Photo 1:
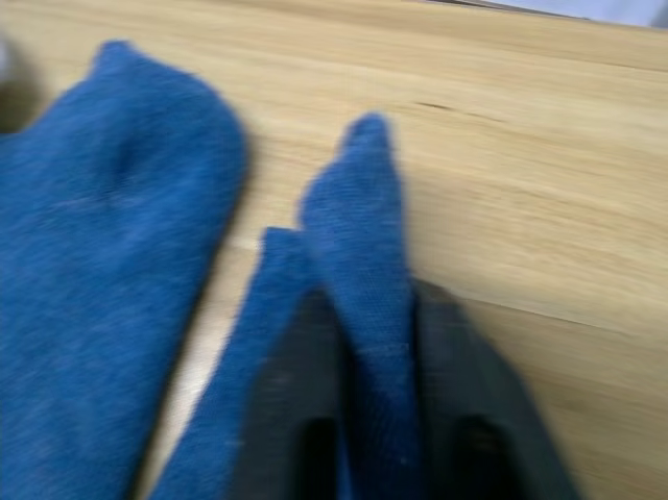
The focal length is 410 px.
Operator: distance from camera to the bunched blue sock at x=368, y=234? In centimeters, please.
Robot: 7.8 centimeters
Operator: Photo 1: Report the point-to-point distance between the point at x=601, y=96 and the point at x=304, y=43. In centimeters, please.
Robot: 11.2 centimeters
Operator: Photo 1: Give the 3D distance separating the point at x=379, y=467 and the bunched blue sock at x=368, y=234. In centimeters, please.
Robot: 4.2 centimeters
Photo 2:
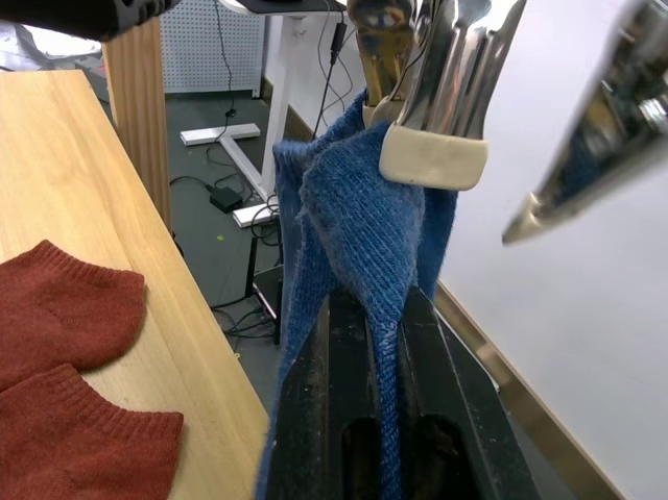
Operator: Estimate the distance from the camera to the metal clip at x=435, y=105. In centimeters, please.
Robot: 8.6 centimeters
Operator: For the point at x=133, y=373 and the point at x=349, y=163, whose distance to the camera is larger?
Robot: the point at x=133, y=373
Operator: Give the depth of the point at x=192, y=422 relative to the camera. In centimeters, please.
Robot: 21.9 centimeters
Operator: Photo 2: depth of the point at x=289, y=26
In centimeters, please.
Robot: 103.9 centimeters
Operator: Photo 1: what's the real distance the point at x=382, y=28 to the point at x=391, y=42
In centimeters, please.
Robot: 0.9 centimeters
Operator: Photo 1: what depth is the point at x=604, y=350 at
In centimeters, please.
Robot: 10.2 centimeters
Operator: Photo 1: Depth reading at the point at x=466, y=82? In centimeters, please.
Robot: 14.7 centimeters
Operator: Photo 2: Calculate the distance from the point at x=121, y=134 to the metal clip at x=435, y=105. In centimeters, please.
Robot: 40.8 centimeters
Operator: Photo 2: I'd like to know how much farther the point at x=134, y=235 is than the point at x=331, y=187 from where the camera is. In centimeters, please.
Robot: 20.9 centimeters
